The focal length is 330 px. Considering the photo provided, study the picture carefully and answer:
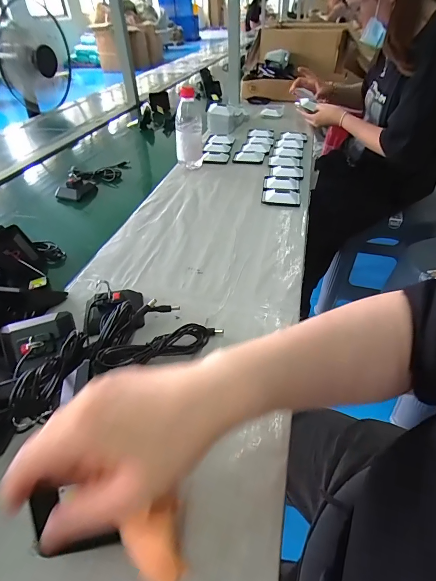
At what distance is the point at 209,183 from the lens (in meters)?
0.778

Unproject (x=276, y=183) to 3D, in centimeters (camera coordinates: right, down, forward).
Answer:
(13.2, -24.2, 75.0)

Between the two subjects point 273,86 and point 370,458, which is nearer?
point 370,458

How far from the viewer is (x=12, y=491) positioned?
6.86 inches

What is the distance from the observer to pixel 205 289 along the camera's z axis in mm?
495

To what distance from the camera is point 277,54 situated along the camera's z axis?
1.310 meters

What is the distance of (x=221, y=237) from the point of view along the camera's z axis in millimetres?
603

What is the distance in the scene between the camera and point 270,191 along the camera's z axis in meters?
0.713

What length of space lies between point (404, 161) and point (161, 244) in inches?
35.88

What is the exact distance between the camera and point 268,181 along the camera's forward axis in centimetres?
76.4

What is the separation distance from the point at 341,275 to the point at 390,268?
426 millimetres

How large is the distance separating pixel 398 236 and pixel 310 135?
496 mm

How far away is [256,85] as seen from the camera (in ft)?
4.381

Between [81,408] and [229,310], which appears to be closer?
[81,408]

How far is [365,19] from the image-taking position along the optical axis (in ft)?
3.131

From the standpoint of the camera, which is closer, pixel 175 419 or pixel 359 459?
pixel 175 419

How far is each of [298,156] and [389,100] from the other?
14.10 inches

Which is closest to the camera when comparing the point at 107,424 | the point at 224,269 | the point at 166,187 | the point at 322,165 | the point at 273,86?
the point at 107,424

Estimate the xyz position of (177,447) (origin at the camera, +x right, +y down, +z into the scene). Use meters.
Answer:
(-0.022, 0.084, 0.177)

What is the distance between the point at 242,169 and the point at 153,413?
76.6cm

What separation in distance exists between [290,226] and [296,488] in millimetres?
449

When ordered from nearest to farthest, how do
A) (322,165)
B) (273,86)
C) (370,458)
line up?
1. (370,458)
2. (322,165)
3. (273,86)

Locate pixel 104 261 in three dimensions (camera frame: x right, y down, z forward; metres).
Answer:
(-0.186, -0.047, 0.542)
